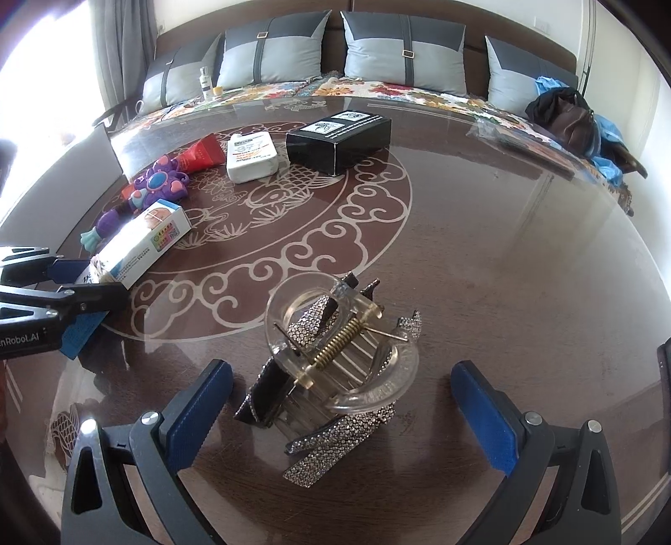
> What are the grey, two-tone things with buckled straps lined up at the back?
Cushions
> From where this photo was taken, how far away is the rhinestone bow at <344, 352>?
81 millimetres.
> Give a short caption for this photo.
Robot gripper over a sparkly hair clip
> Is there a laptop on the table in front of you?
No
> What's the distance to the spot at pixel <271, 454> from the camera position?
92 millimetres.
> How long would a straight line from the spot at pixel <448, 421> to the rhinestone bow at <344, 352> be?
65 millimetres.
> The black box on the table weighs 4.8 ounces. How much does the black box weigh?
The black box weighs 4.8 ounces.
